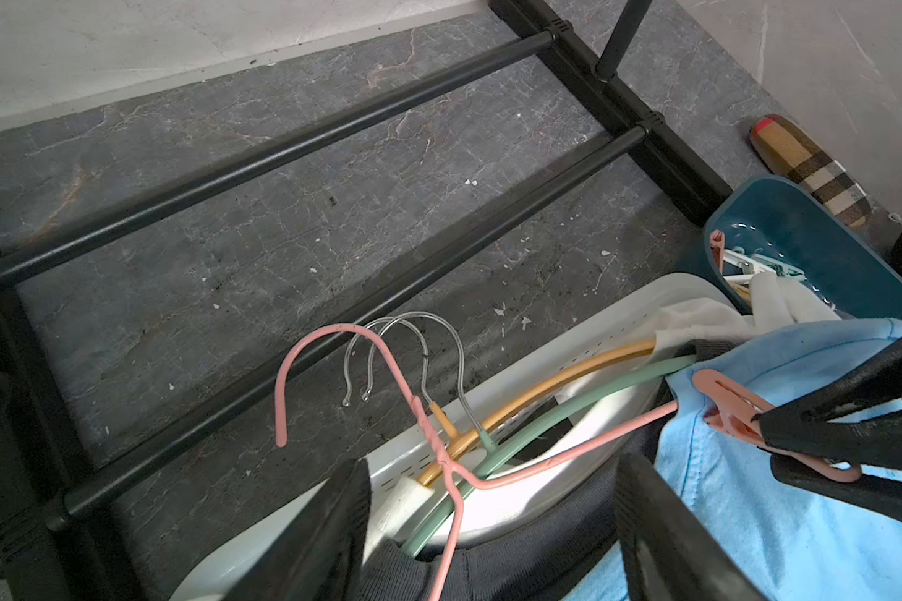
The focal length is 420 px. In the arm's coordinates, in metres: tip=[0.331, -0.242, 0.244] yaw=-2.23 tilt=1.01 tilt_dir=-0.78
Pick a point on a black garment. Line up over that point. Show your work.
Black garment: at (512, 574)
Spot straight below the gripper: (448, 497)
Error right in the image ≈ 0.033 m
Error up in the image ≈ -0.028 m
Image right, in the arm's axes = (cos(yaw), sin(yaw)) = (cos(-2.23), sin(-2.23)) = (-0.612, -0.790)
Image up, in the arm's axes = (-sin(yaw), cos(yaw)) = (0.790, -0.612)
Move = error right × image right + error up × image up = 0.033 × (-0.612, -0.790) + (-0.028) × (0.790, -0.612) = (-0.042, -0.009) m
New position = tip + move = (0.331, -0.242) + (-0.042, -0.009) = (0.289, -0.251) m
Length of the move = √((-0.042)² + (-0.009)²) = 0.043 m
Lined up already (within 0.02 m)? 0.043 ≥ 0.02, so no
